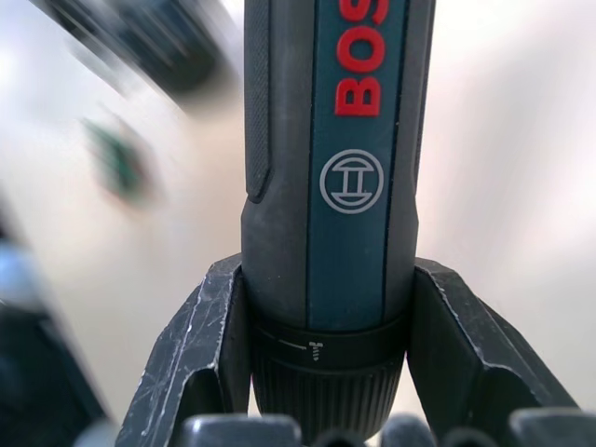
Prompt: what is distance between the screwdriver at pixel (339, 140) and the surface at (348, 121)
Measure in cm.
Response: 0.4 cm

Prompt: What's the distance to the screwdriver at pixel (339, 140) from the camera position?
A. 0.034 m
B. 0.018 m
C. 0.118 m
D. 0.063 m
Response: D. 0.063 m

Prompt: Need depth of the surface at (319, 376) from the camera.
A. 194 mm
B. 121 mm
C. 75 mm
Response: C. 75 mm

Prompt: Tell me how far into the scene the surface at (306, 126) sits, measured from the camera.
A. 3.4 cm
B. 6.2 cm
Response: B. 6.2 cm

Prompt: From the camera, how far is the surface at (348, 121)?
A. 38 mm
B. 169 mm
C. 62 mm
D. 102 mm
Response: C. 62 mm

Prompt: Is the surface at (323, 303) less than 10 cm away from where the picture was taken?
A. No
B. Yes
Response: B. Yes

